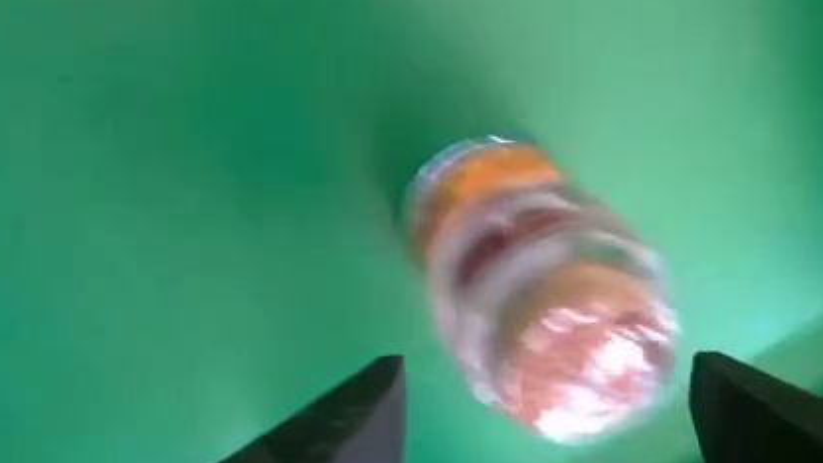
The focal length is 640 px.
In the left-right direction, the small jar is displaced from the claw by 1mm left.
The camera is separated from the small jar by 105mm.
